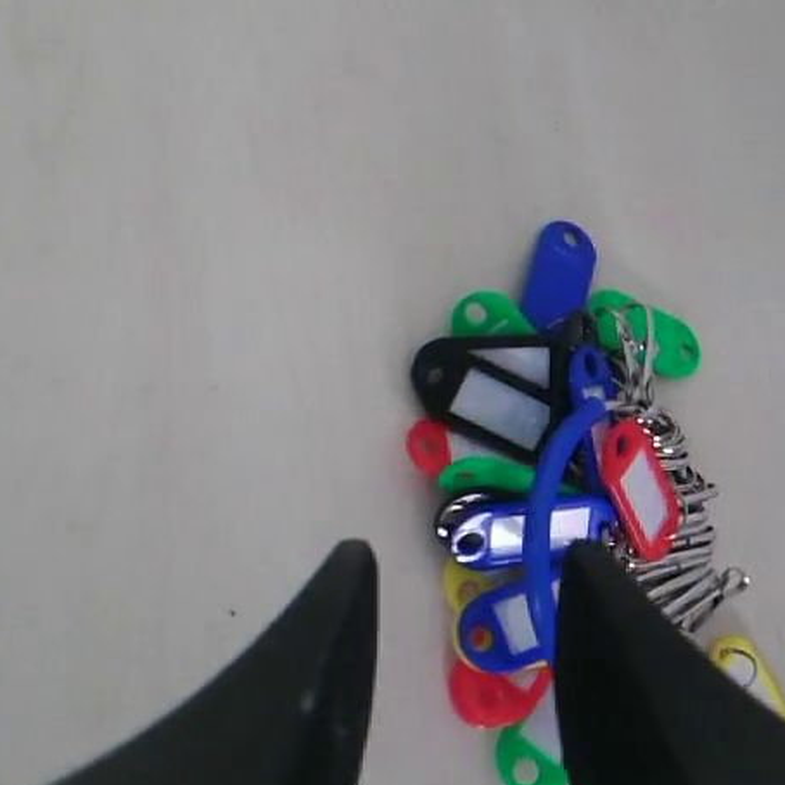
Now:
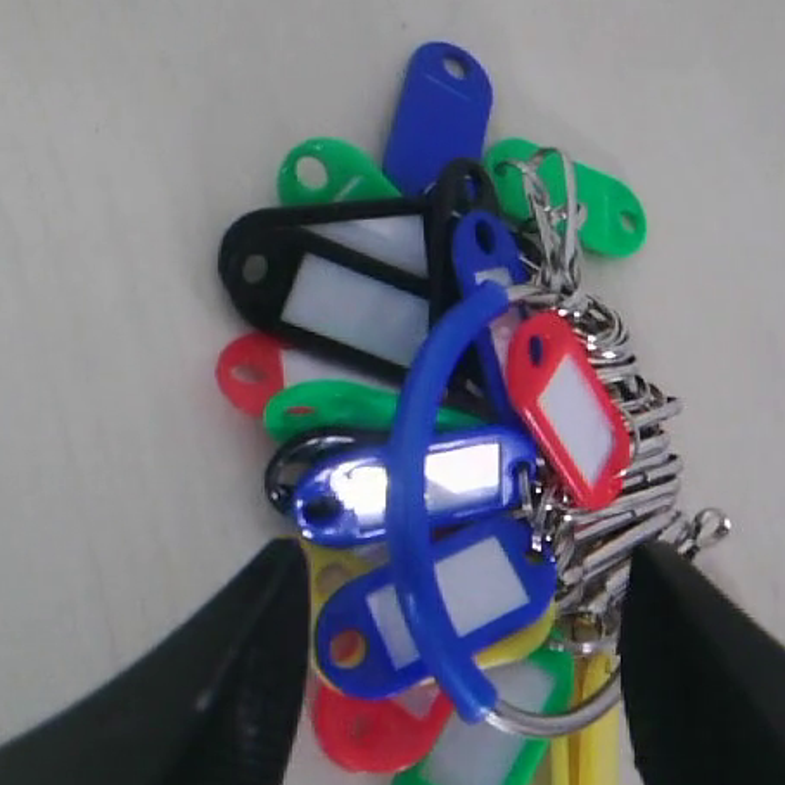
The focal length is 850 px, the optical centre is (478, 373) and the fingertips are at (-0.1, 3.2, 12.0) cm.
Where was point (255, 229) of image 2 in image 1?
[437, 350]
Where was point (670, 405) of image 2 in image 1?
[710, 490]
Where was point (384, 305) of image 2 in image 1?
[519, 406]
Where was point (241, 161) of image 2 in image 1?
[426, 293]
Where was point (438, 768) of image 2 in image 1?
[533, 727]
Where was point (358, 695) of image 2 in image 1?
[486, 671]
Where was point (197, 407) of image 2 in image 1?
[392, 466]
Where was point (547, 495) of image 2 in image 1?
[620, 547]
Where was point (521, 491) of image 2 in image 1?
[603, 542]
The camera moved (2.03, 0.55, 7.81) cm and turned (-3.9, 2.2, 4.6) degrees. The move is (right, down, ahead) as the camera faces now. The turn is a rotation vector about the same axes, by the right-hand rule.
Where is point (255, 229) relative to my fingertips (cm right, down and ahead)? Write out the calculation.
In image 1: (437, 350)
Lens distortion: small
Corrected for the turn = (437, 350) rotated by (3.9, -2.2, -4.6) degrees = (400, 297)
Parallax in x = 400 - 255 = 145 px
Pixels from centre = 400 - 478 = -78 px
Depth = (focal length * move right - pixels from centre * move ahead) / parallax = (850 * 2.03 - (-78) * 7.81) / 145 = (1725.5 - (-609.18)) / 145 = 2334.68 / 145 = 16.1 cm
Right of the camera = (x - centre x) * depth / focal length = (255 - 478) * 16.1 / 850 = -4.2 cm
Down from the camera = (y - centre y) * depth / focal length = (229 - 373) * 16.1 / 850 = -2.7 cm
From the fingertips = (right, down, depth) - fingertips = (-4.2, -2.7, 16.1) - (-0.1, 3.2, 12.0) = (-4.1, -5.9, 4.1) cm
Between the fingers? no
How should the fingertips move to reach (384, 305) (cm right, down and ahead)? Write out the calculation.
In image 1: (519, 406)
Lens distortion: small
Corrected for the turn = (519, 406) rotated by (3.9, -2.2, -4.6) degrees = (487, 346)
Parallax in x = 487 - 384 = 103 px
Pixels from centre = 487 - 478 = 9 px
Depth = (focal length * move right - pixels from centre * move ahead) / parallax = (850 * 2.03 - 9 * 7.81) / 103 = (1725.5 - 70.29) / 103 = 1655.21 / 103 = 16.1 cm
Right of the camera = (x - centre x) * depth / focal length = (384 - 478) * 16.1 / 850 = -1.8 cm
Down from the camera = (y - centre y) * depth / focal length = (305 - 373) * 16.1 / 850 = -1.3 cm
From the fingertips = (right, down, depth) - fingertips = (-1.8, -1.3, 16.1) - (-0.1, 3.2, 12.0) = (-1.7, -4.5, 4.1) cm
Between the fingers? no
